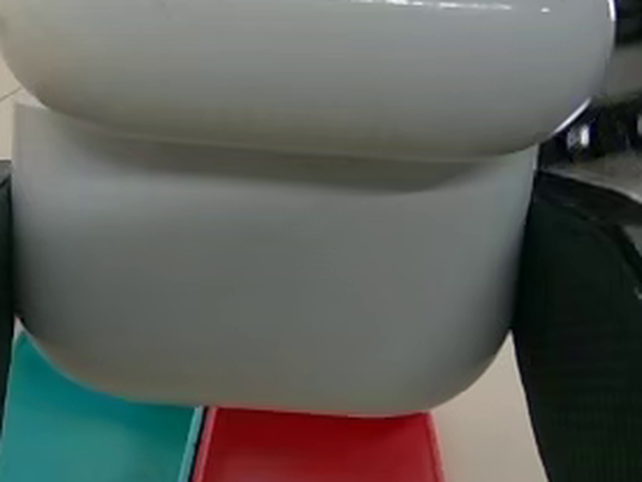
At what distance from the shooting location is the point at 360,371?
0.293 feet

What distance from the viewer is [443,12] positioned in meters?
0.076

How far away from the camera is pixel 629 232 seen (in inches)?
3.16

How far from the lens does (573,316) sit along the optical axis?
0.278 ft

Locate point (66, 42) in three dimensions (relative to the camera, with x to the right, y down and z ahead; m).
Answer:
(-0.021, -0.016, 0.072)

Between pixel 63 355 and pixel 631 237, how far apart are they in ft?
0.175

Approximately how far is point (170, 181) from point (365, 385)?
2.7cm

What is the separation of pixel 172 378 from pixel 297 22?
0.123 ft

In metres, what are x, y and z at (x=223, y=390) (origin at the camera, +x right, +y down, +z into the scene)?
(-0.010, 0.014, 0.091)

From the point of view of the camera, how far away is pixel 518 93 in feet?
0.257

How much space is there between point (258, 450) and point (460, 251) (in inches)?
9.77

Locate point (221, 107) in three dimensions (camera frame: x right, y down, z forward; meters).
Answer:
(-0.008, -0.011, 0.075)

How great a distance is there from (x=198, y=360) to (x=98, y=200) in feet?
0.060

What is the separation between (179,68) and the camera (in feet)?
0.240

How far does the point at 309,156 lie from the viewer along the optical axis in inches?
3.25

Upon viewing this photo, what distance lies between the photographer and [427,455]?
0.339 metres

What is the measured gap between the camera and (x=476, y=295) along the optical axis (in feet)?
0.289
